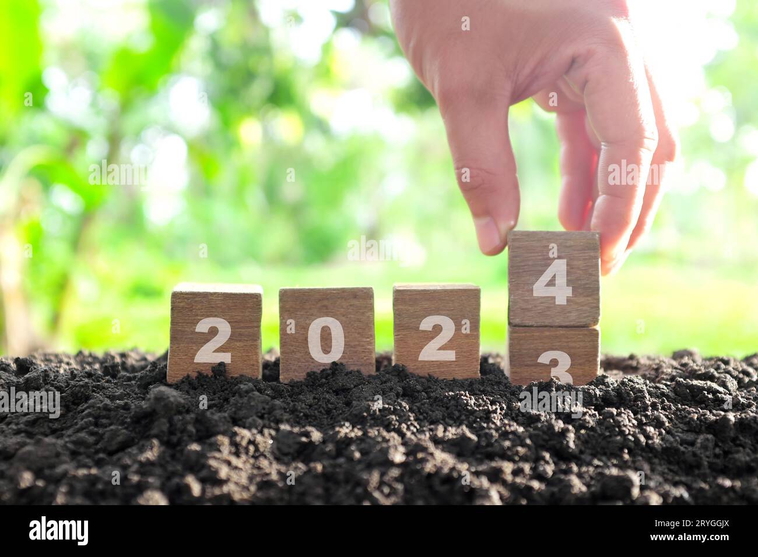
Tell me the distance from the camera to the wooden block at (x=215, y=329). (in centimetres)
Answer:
29.7 cm
